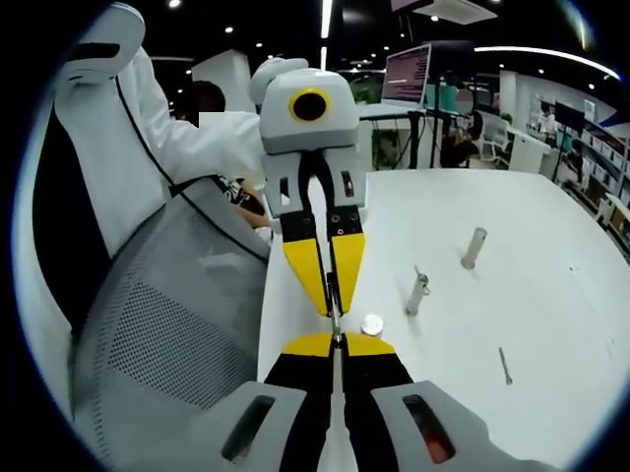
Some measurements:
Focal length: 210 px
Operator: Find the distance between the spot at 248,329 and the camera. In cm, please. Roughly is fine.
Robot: 27 cm.
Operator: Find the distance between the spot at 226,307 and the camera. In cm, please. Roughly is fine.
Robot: 25 cm.
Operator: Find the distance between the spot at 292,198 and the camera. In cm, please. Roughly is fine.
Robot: 14 cm.
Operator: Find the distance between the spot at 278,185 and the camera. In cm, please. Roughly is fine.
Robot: 14 cm.
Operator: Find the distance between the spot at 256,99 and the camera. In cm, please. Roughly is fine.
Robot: 13 cm.
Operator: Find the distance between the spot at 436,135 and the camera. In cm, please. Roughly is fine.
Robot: 158 cm.
